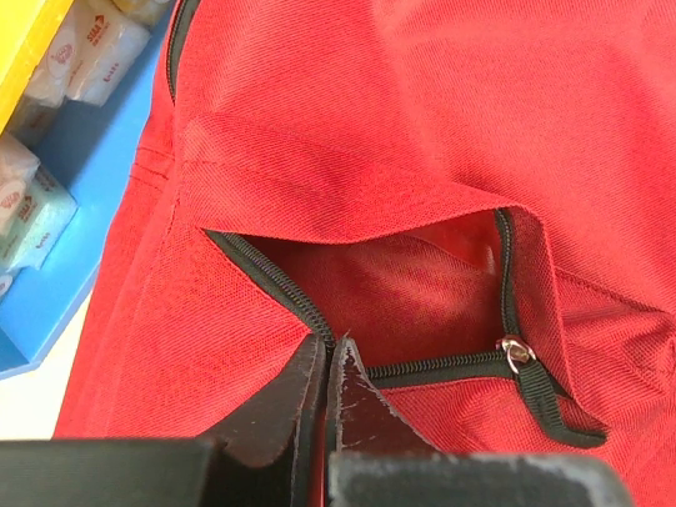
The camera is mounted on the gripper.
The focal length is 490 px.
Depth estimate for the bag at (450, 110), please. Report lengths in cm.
Around 21.0 centimetres.
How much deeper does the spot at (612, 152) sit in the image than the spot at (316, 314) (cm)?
Around 5.4 centimetres.
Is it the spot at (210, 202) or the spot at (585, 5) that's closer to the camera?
The spot at (210, 202).
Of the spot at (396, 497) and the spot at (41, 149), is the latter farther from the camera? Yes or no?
Yes.
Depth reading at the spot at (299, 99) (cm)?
Around 19.7 centimetres.
